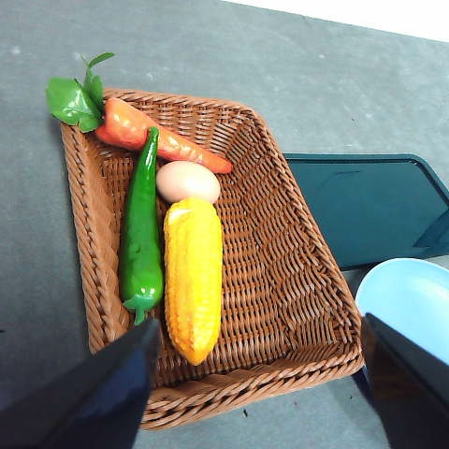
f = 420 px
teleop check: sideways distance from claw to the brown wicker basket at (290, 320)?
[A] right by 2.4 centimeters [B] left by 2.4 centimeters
A
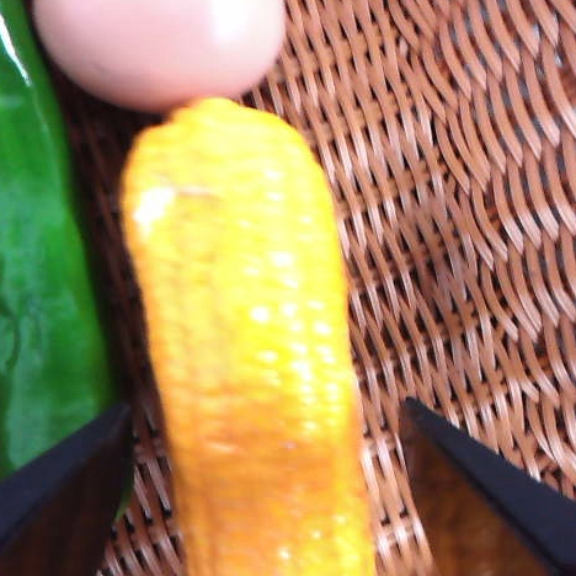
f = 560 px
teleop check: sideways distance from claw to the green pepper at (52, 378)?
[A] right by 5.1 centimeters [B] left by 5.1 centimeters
B
